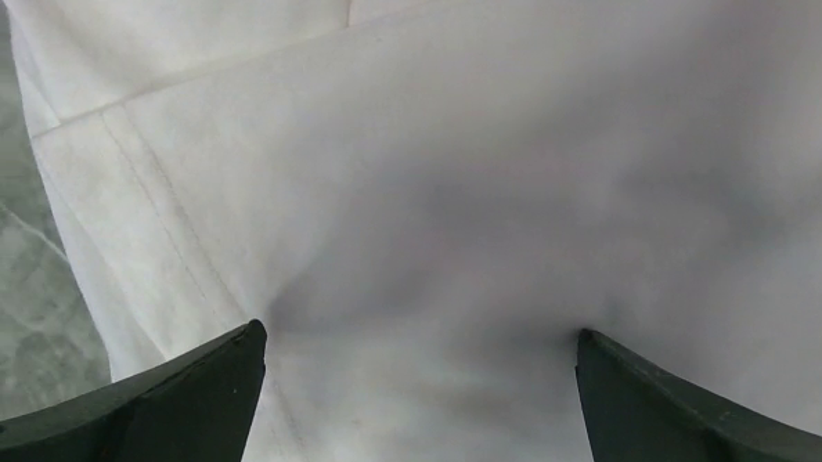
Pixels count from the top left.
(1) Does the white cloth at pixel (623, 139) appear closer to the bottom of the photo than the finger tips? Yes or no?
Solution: no
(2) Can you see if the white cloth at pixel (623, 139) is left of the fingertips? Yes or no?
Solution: no
